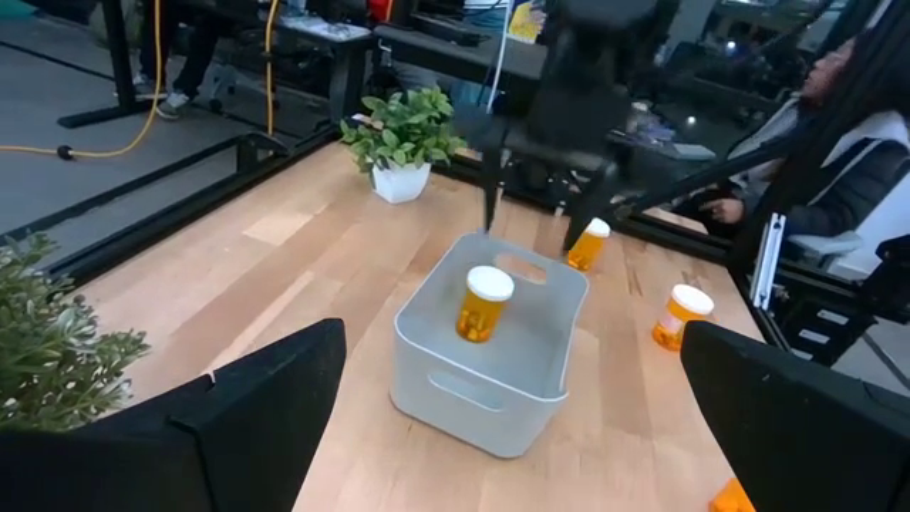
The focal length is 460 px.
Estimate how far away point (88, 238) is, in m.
1.681
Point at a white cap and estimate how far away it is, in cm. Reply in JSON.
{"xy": [491, 285], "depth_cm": 43.9}
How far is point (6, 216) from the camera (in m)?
1.670
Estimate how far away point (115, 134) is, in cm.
236.6
